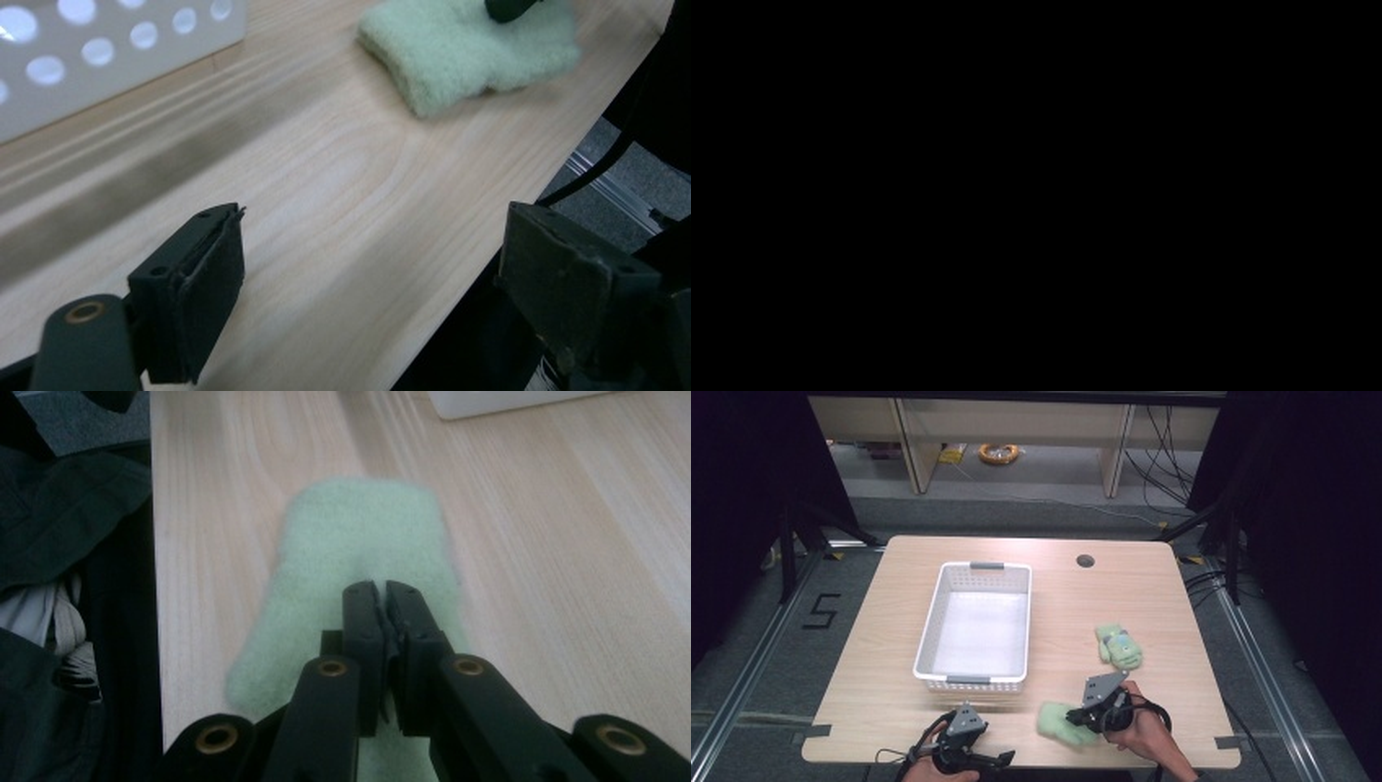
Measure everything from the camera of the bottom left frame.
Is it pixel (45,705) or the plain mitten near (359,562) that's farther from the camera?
Pixel (45,705) is farther.
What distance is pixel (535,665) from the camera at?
The depth is 12.5cm.
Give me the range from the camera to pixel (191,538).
Approximately 14.7cm.
